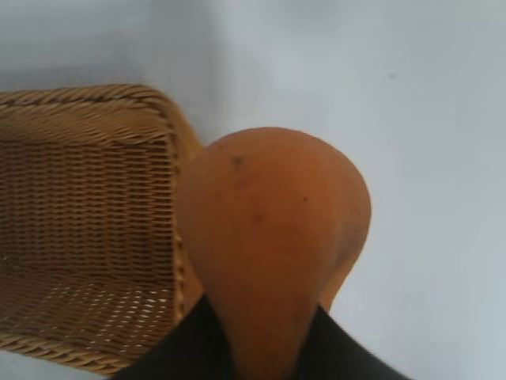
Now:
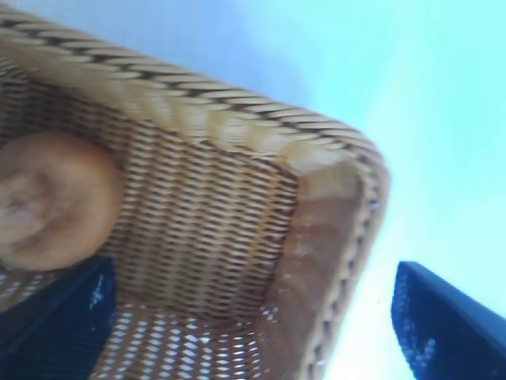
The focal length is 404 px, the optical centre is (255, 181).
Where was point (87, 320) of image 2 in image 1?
on the gripper
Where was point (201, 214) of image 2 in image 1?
[135, 195]
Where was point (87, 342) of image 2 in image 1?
on the gripper
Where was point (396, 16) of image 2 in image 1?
out of view
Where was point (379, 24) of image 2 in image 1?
out of view
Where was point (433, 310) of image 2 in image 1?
on the gripper
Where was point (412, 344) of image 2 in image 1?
on the gripper
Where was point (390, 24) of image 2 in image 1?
out of view
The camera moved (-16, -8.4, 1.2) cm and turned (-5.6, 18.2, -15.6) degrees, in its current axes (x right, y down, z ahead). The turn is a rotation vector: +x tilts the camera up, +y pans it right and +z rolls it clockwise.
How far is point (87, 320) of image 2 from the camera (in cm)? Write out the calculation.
Same point in image 1: it moves with the camera, so can't triangulate
Depth by eye ≈ 10.1 cm
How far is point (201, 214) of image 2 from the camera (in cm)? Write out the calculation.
Same point in image 1: (135, 195)
Lens distortion: small
Corrected for the turn = (135, 195) rotated by (5.6, -18.2, 15.6) degrees = (-18, 97)
Disparity in x = -18 - 201 = -219 px
Pixels from centre = -18 - 255 = -273 px
Depth = (focal length · move right - pixels from centre · move ahead) / disparity = (404 · (-16) - (-273) · 1.2) / (-219) = (-6464 - (-327.6)) / (-219) = -6136.4 / (-219) = 28.0 cm
